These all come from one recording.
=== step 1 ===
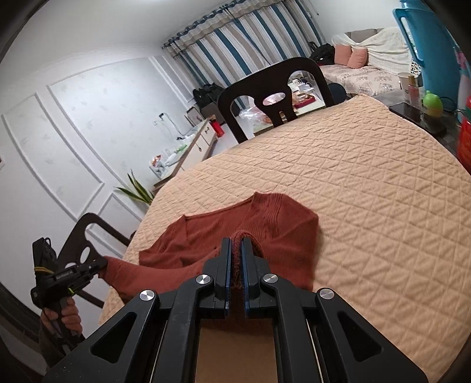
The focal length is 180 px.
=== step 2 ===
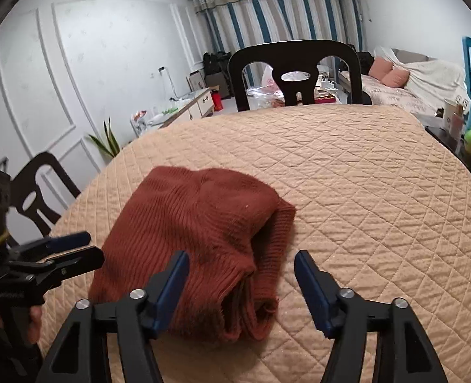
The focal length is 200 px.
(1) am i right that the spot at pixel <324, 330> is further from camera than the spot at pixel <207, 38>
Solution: no
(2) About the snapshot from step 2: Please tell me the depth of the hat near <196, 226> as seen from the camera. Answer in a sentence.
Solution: The distance between the camera and the hat near <196, 226> comes out to 162mm.
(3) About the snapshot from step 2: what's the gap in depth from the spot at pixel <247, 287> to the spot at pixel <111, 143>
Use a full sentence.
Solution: Taking the spot at pixel <247, 287> as the reference, the spot at pixel <111, 143> is farther away by 1337mm.
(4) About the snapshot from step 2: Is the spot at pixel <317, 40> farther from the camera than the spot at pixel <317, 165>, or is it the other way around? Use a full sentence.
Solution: Between the spot at pixel <317, 165> and the spot at pixel <317, 40>, the one that lies farther from the camera is the spot at pixel <317, 40>.
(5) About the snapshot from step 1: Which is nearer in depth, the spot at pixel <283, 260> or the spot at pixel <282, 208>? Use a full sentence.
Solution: Between the spot at pixel <282, 208> and the spot at pixel <283, 260>, the nearer to the camera turns out to be the spot at pixel <283, 260>.
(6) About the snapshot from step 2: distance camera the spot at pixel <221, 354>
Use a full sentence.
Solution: The camera is separated from the spot at pixel <221, 354> by 115mm.
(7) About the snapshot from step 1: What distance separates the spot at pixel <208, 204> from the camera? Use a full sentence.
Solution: The photo places the spot at pixel <208, 204> at a depth of 429mm.
